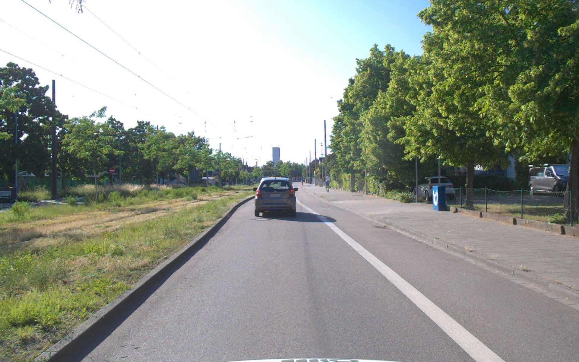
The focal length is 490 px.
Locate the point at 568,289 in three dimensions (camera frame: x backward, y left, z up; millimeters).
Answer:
(-6459, -3633, -1406)

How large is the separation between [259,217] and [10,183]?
39482 mm

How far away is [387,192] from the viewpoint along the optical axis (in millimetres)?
34676

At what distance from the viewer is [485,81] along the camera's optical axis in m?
12.3

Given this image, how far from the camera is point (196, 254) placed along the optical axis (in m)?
9.56

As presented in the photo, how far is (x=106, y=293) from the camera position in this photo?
574cm

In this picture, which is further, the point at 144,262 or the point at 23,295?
the point at 144,262

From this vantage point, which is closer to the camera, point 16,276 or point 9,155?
point 16,276

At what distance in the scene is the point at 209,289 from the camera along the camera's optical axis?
21.8 feet

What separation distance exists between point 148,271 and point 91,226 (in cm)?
995

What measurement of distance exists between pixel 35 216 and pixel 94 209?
19.4 ft

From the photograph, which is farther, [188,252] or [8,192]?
[8,192]

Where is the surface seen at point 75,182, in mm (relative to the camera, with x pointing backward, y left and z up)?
(-67532, 30373, -519)

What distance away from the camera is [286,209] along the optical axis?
18.1m

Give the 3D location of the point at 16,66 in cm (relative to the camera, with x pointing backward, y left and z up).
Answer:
(-4660, 2663, 1019)

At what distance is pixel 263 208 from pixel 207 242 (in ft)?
23.0

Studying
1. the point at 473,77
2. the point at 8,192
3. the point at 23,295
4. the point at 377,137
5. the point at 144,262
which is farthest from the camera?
the point at 8,192

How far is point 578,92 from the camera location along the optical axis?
1081 cm

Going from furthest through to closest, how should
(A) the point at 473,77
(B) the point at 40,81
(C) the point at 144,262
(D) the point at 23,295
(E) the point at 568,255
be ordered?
(B) the point at 40,81
(A) the point at 473,77
(E) the point at 568,255
(C) the point at 144,262
(D) the point at 23,295

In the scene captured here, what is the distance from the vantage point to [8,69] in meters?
47.6

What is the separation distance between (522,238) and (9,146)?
149ft

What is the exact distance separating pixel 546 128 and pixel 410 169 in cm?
1849

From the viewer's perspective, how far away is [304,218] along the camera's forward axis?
1855 centimetres
